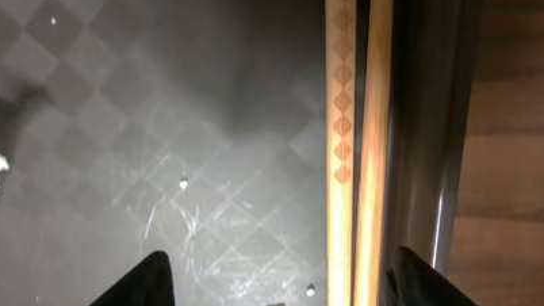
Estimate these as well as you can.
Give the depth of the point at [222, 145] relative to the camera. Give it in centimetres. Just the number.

13.0

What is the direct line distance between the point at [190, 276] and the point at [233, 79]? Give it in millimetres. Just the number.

69

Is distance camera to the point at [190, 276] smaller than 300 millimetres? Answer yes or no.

Yes.

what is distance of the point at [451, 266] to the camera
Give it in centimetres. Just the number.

14.6

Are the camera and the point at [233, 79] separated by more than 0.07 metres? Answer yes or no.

Yes.

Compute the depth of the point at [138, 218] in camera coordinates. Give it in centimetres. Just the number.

14.0

